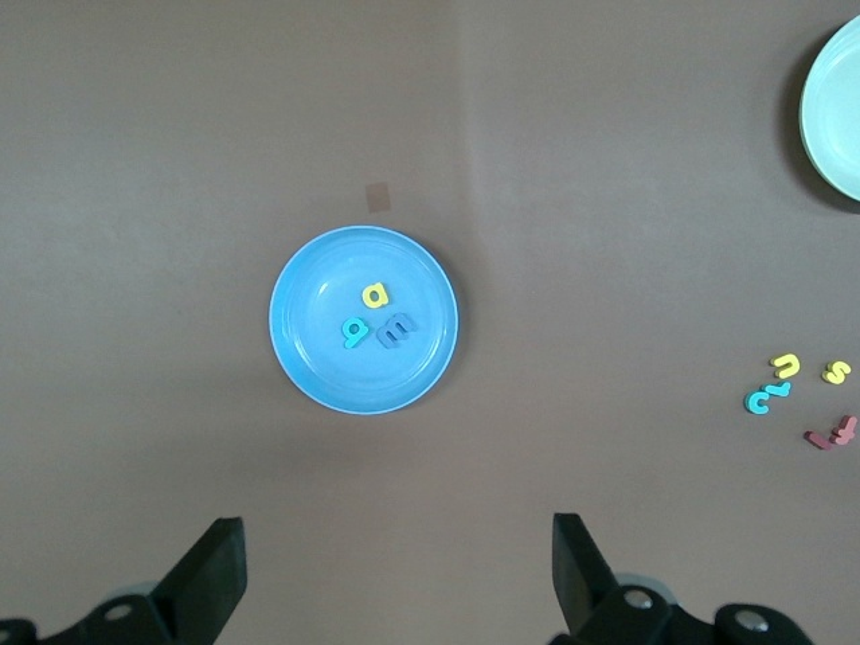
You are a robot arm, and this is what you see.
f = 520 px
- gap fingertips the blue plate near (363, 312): 41.0 cm
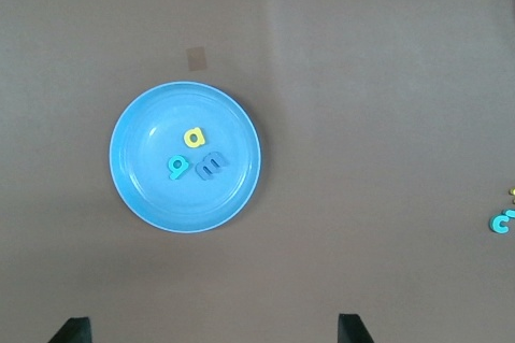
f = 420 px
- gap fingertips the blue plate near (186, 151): 40.9 cm
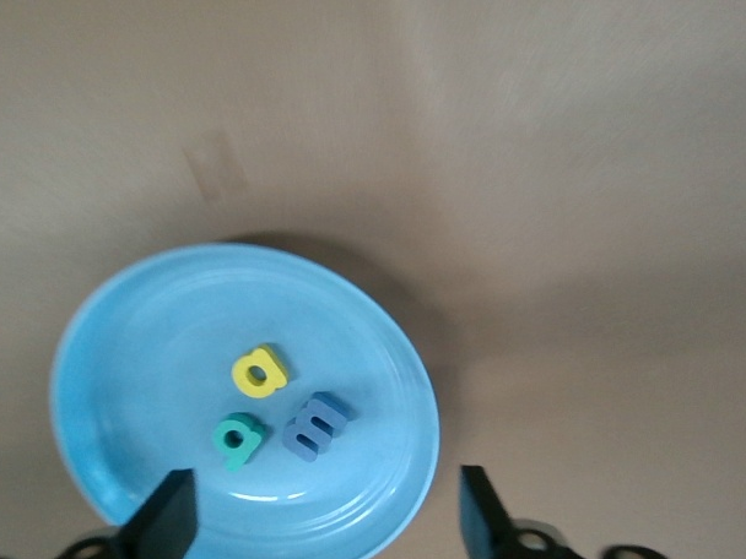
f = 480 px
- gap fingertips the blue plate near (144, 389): 13.8 cm
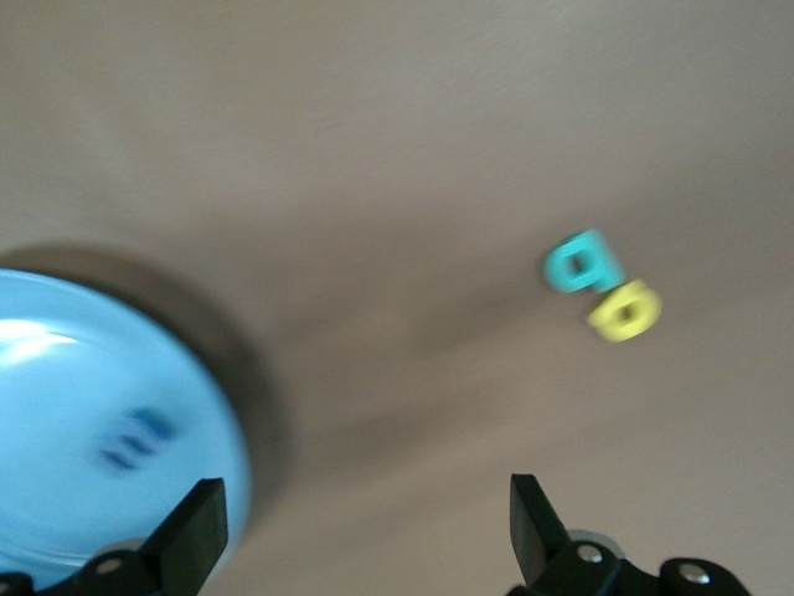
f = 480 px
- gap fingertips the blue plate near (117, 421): 15.6 cm
